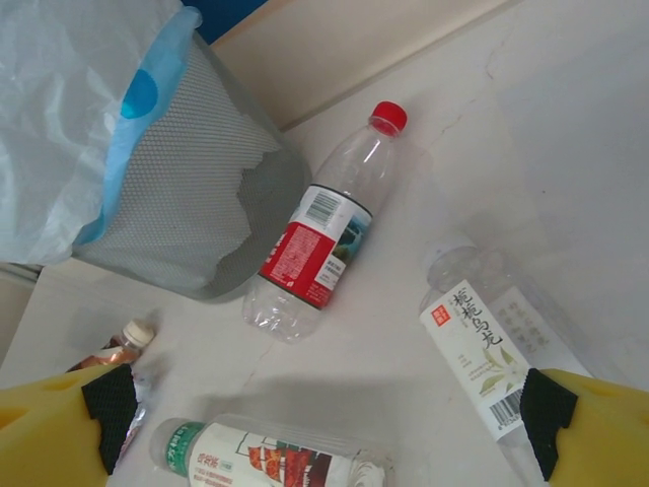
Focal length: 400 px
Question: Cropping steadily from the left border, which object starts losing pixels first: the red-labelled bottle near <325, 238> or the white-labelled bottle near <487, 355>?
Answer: the red-labelled bottle

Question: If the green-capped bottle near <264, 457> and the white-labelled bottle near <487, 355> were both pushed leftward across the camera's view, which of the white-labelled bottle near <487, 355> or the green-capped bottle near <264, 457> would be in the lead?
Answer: the green-capped bottle

